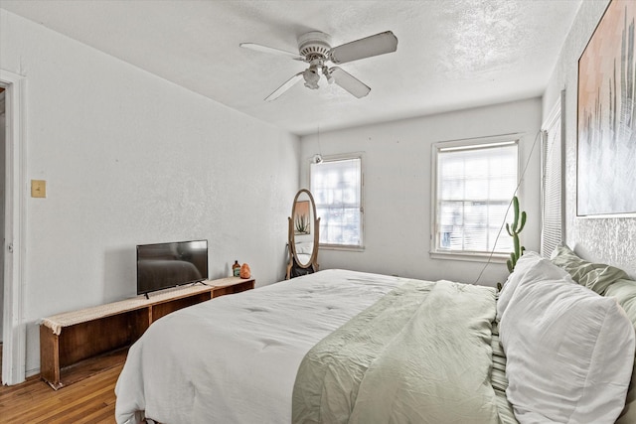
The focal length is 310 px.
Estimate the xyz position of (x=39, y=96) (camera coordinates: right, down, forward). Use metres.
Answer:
(-2.07, -0.86, 2.33)

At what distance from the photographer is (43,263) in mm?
2332

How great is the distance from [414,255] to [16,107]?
164 inches

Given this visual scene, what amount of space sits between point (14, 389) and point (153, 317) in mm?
1073

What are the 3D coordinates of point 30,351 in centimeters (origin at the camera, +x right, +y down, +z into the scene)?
(-210, 102, 229)

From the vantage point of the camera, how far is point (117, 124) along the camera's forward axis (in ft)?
9.25

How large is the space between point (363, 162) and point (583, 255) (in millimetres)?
3086

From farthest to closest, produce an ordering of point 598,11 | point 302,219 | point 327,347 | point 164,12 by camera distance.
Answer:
1. point 302,219
2. point 164,12
3. point 598,11
4. point 327,347

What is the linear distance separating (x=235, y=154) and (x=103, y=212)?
1.72 m

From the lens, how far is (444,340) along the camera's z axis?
1342 mm

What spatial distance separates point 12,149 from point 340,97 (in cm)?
289

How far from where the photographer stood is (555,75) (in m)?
2.74

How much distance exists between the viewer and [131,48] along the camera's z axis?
2.58m

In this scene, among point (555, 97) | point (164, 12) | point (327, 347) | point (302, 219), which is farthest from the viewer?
point (302, 219)

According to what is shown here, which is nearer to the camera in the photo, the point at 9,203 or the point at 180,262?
the point at 9,203

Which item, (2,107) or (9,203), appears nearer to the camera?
(9,203)

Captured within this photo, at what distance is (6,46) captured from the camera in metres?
2.16

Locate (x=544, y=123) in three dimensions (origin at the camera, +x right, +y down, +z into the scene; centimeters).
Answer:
(232, -91, 322)

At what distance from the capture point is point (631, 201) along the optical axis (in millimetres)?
1178

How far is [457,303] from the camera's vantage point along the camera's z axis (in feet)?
6.18

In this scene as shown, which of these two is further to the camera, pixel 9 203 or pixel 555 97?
pixel 555 97

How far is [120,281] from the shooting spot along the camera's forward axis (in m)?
2.83

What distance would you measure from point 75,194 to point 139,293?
3.22 feet
